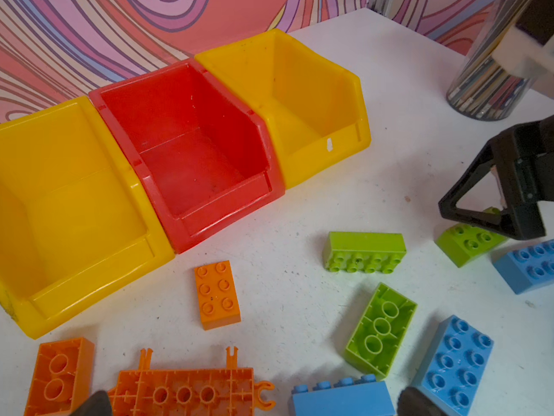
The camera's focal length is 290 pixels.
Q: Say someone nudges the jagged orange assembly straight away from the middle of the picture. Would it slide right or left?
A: Left.
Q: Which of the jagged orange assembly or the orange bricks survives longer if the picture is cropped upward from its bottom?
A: The orange bricks.
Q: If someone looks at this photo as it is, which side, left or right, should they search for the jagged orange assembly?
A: Left.
